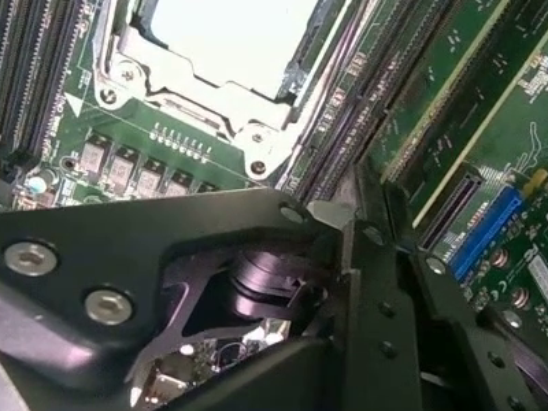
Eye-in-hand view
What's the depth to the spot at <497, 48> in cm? 16.1 cm
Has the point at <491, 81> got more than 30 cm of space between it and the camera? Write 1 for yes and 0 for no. 0
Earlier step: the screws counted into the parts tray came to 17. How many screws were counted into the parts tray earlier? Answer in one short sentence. 17 screws were counted into the tray.
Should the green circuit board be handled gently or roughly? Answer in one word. Gently
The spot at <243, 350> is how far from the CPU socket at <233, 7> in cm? 13.6 cm
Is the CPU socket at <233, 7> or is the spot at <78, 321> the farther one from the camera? The CPU socket at <233, 7>
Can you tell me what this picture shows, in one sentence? A black mechanical gripper is held over a green computer motherboard with a metal-framed processor socket and long dark slots.
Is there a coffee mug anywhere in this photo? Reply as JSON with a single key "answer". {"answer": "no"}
